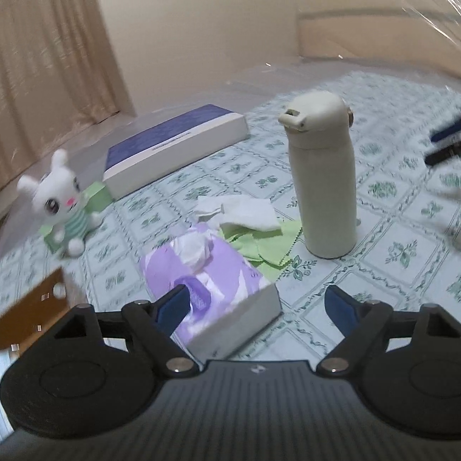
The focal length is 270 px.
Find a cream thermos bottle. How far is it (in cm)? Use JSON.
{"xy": [322, 174], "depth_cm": 23.7}
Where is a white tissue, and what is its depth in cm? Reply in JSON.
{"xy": [244, 213], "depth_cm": 35.2}
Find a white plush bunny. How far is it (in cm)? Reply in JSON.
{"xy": [61, 206], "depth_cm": 37.3}
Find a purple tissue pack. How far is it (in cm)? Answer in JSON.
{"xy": [212, 280], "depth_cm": 22.7}
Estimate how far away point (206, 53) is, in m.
1.23
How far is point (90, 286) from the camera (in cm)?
34.6
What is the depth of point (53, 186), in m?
0.36
